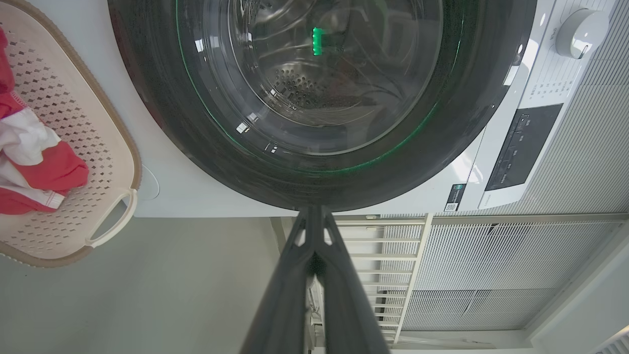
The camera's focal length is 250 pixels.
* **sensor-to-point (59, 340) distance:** 0.382 m
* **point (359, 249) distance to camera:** 1.715 m
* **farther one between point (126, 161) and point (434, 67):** Point (126, 161)
